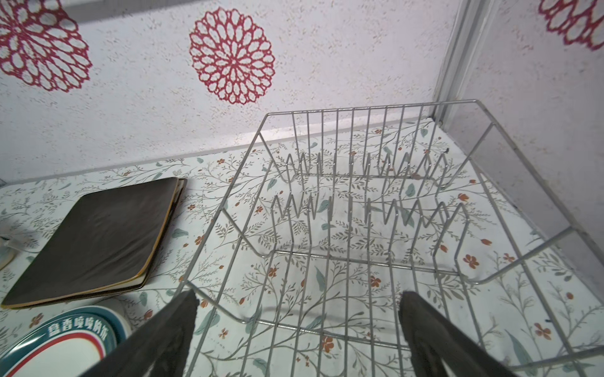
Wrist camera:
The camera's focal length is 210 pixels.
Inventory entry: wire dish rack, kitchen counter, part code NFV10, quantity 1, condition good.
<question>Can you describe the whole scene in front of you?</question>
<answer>An empty metal wire rack stands on a surface covered with a floral pattern, with a pale wall decorated with red flower-like designs behind it. To the left are a dark rectangular board-like object and a round item with green, white and red colouring. Two dark gripper fingers show at the bottom of the view.</answer>
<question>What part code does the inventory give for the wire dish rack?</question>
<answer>The part code for the wire dish rack is NFV10.</answer>
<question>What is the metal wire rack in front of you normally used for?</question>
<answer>Holding dishes while they dry</answer>
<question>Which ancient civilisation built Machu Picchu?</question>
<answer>Machu Picchu was built by the Inca civilisation.</answer>
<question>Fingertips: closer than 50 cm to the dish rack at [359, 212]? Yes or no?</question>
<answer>yes</answer>
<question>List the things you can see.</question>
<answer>I can see a metal wire rack, a dark rectangular board-like object, part of a round green, white and red item, a floral-patterned surface, a wall with red designs and two dark gripper fingers.</answer>
